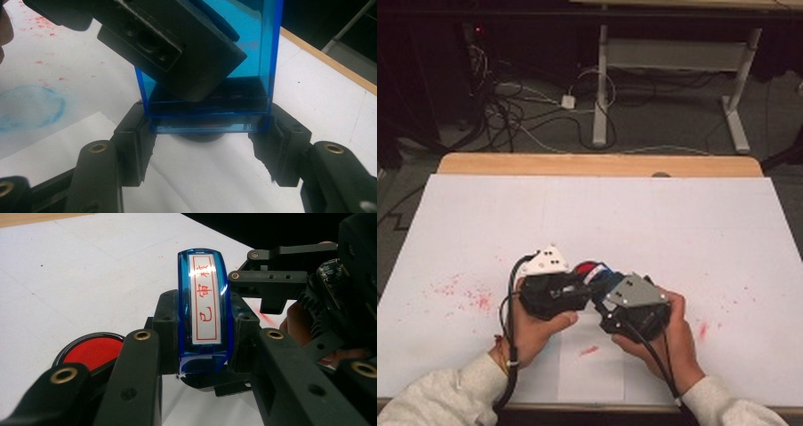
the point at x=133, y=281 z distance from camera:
10.4 inches
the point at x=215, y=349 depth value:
3.2 inches
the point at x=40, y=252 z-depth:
10.2 inches
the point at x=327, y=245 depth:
5.0 inches
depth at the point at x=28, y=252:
10.0 inches
